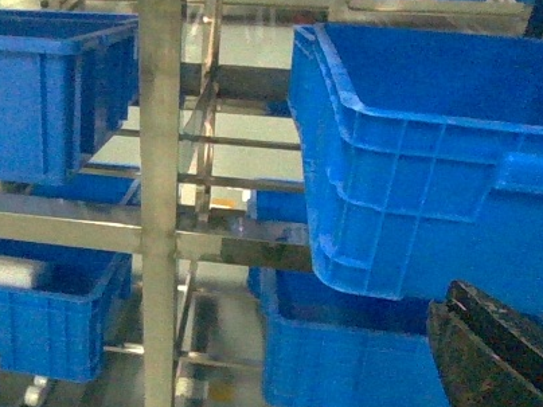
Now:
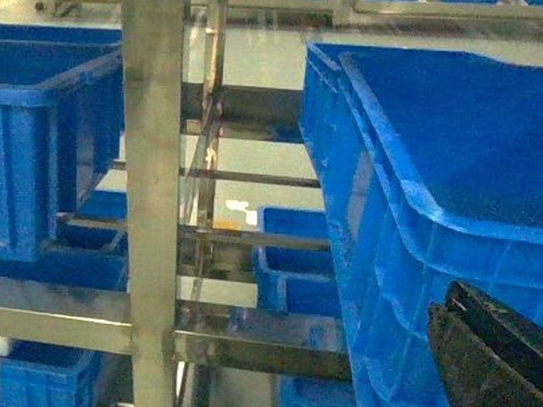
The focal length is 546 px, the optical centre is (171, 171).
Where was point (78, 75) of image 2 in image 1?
[98, 38]
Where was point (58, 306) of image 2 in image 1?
[82, 215]
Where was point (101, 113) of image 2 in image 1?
[113, 74]
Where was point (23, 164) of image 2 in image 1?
[55, 103]
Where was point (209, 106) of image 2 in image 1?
[206, 83]
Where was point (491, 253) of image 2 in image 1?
[394, 129]
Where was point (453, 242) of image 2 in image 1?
[369, 123]
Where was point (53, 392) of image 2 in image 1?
[70, 318]
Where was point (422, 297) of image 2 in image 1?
[352, 168]
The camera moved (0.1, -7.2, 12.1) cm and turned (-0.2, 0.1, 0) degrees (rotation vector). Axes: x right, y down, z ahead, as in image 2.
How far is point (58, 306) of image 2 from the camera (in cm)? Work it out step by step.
Match in image 1: (82, 215)
Lens distortion: small
Corrected for the turn = (82, 215) rotated by (0.2, -0.1, 0) degrees = (81, 213)
Parallax in y = 213 - 306 = -93 px
Pixels from centre = 213 - 171 = 42 px
Depth = (focal length × move down - pixels from centre × move ahead) / parallax = (546 × (-7.2) - 42 × 12.1) / (-93) = (-3931.2 - 508.2) / (-93) = -4439.4 / (-93) = 47.7 cm
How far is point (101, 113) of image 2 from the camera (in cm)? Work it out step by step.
Match in image 1: (113, 74)
Lens distortion: small
Corrected for the turn = (113, 74) rotated by (0.2, -0.1, 0) degrees = (112, 72)
Parallax in y = 72 - 113 = -41 px
Pixels from centre = 72 - 171 = -99 px
Depth = (focal length × move down - pixels from centre × move ahead) / parallax = (546 × (-7.2) - (-99) × 12.1) / (-41) = (-3931.2 - (-1197.9)) / (-41) = -2733.3 / (-41) = 66.7 cm
